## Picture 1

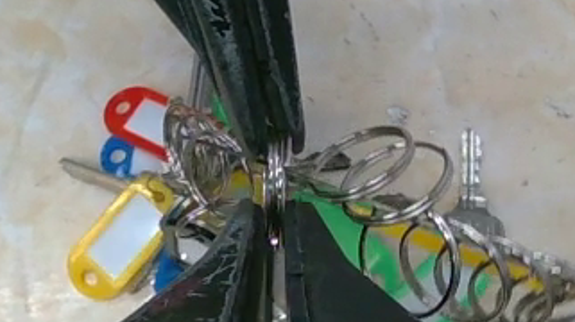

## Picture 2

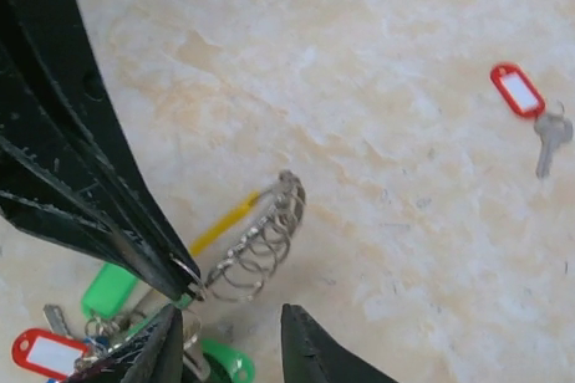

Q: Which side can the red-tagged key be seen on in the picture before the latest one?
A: left
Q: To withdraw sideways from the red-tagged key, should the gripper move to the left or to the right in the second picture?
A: left
